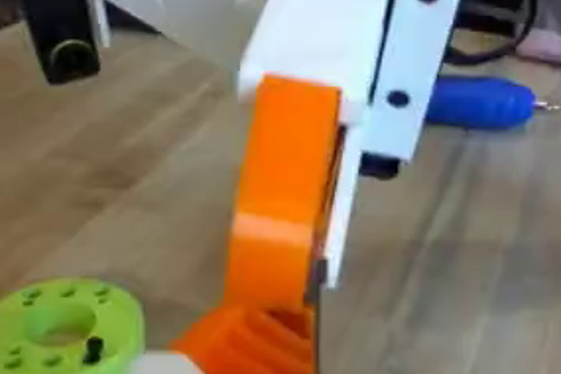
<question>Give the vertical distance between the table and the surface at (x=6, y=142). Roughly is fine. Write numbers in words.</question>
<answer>Zero millimetres.</answer>
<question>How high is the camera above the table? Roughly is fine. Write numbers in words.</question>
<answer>Two hundred ninety-one millimetres.</answer>
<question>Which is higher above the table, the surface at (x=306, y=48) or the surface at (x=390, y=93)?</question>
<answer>The surface at (x=306, y=48).</answer>
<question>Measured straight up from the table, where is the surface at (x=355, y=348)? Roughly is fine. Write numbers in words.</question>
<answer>Zero millimetres.</answer>
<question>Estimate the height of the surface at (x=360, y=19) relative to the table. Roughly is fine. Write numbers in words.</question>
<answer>Two hundred thirty millimetres.</answer>
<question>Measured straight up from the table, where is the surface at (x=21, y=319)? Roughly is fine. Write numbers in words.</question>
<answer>Twenty millimetres.</answer>
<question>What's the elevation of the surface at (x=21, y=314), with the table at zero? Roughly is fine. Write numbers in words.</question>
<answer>Twenty millimetres.</answer>
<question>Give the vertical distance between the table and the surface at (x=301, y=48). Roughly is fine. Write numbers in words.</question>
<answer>Two hundred twenty-seven millimetres.</answer>
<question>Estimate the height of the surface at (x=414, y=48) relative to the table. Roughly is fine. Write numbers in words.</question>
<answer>Two hundred twelve millimetres.</answer>
